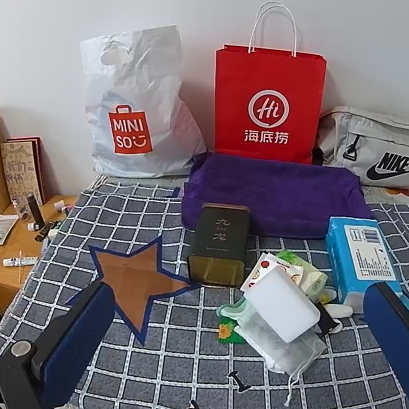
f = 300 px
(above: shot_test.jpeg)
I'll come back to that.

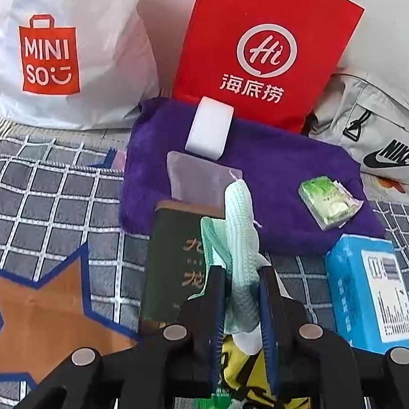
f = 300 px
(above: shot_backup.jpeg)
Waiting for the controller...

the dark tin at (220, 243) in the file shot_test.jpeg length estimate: 12.9 centimetres
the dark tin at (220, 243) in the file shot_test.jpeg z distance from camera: 41.5 centimetres
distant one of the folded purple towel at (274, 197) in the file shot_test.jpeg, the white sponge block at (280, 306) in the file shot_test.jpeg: the folded purple towel
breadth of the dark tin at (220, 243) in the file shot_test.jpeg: 8.0 centimetres
